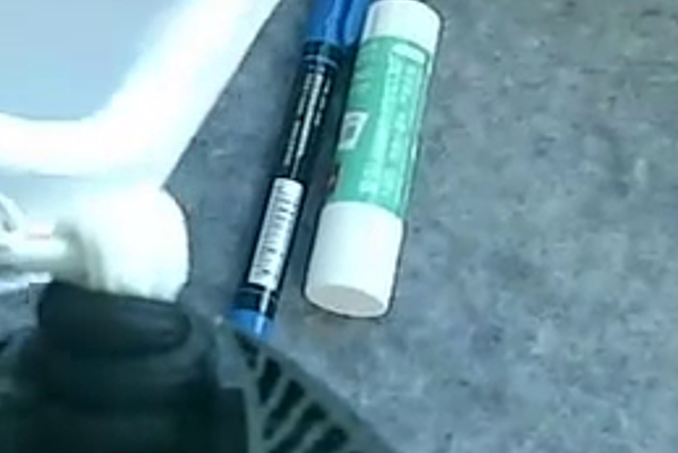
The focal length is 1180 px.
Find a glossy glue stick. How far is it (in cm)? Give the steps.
Position in the image: (349, 273)
Endpoints: (335, 148), (415, 165)
Span in the image = √((415 − 335)² + (165 − 148)²) = 82 px
Actual span ≈ 2.0 cm
Distance from the camera = focal length × actual span ÷ span in the image = 1180 × 2.0 ÷ 82 = 28.8 cm
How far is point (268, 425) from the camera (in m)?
0.111
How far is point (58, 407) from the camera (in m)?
0.119
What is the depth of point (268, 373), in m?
0.121
